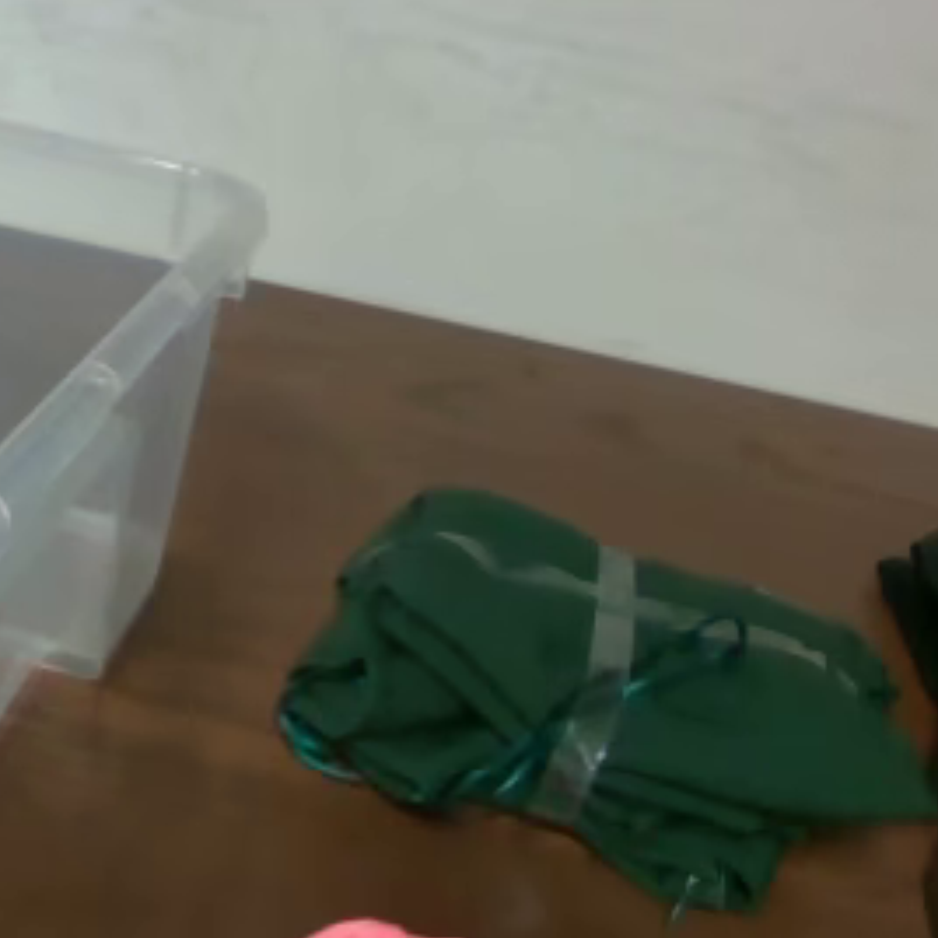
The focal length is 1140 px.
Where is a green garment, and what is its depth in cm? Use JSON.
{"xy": [442, 691], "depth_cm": 31.5}
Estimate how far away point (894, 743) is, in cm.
31.9
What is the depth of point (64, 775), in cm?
31.3
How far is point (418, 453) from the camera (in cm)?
49.9
